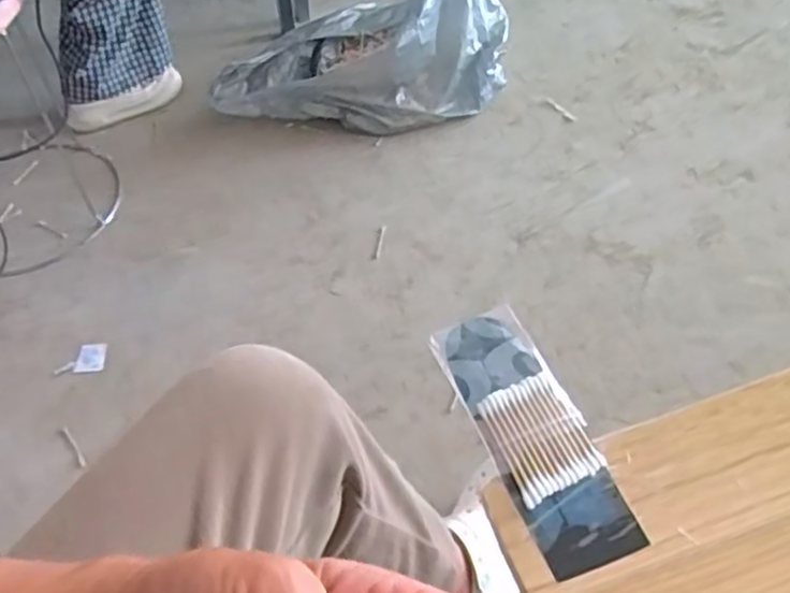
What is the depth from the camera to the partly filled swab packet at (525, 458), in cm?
46.3
